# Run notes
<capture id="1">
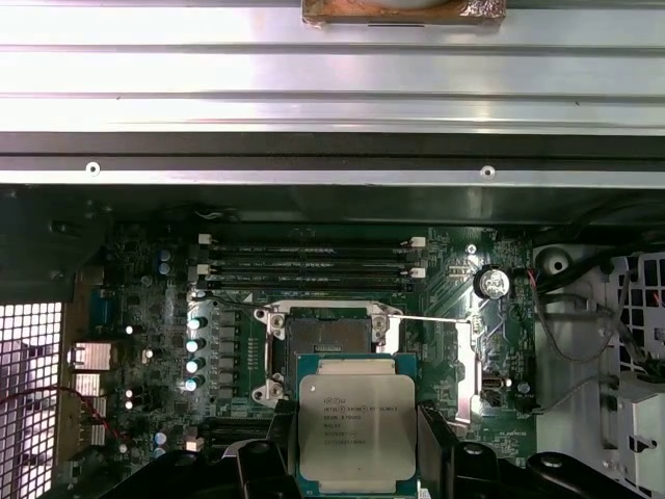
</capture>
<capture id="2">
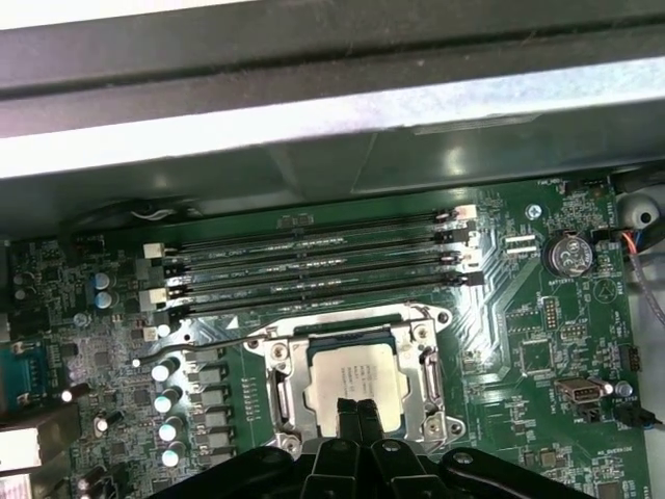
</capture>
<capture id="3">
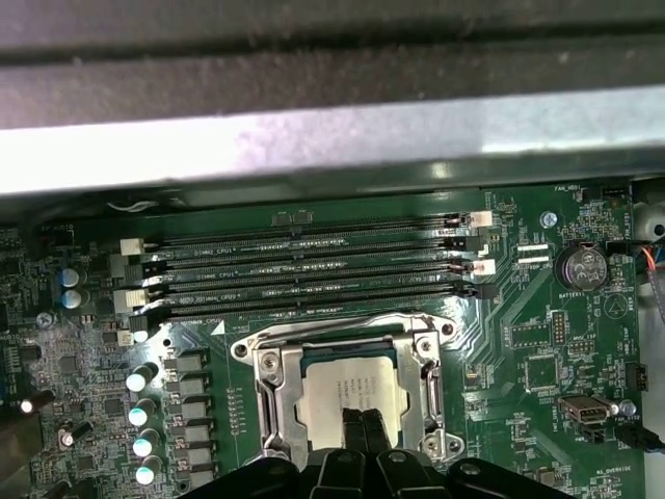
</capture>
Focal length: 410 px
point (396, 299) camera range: 184 mm
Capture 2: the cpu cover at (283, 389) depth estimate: 196 mm
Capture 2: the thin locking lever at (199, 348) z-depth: 197 mm
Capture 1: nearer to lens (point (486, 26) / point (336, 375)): point (336, 375)
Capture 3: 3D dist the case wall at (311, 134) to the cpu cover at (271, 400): 163 mm
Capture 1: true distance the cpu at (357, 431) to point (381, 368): 25 mm
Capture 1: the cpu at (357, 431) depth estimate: 151 mm
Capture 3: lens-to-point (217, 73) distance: 33 mm
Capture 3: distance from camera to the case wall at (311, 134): 35 mm
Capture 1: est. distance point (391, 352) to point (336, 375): 128 mm
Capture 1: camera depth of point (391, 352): 277 mm
